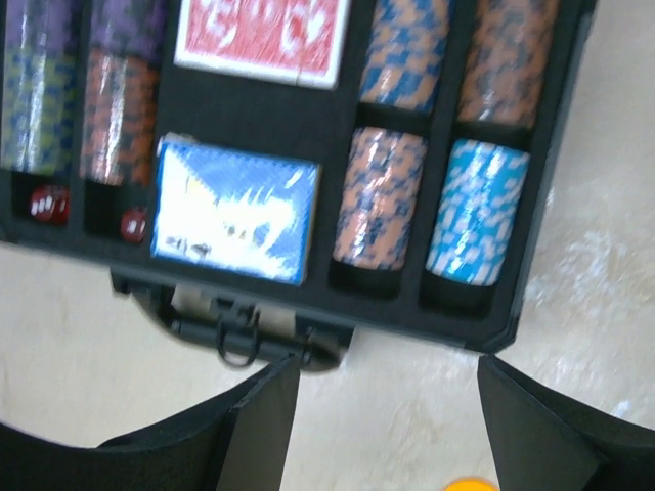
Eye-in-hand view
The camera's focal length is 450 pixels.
Relative to the hand, does the small red die near (50, 198) fall on the left or right? left
The small red die near (50, 198) — how far ahead of the fingertips along the approach axis? ~14.4 centimeters
